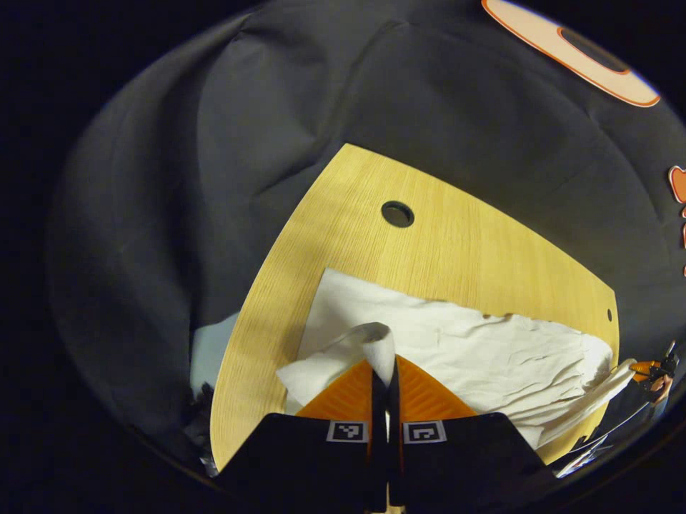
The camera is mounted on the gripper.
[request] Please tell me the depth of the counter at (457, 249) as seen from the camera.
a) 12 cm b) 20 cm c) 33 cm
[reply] c
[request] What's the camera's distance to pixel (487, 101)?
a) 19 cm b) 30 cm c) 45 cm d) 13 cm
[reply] a
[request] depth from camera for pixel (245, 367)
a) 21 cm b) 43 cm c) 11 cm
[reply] a
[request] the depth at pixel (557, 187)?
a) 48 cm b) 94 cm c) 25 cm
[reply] c
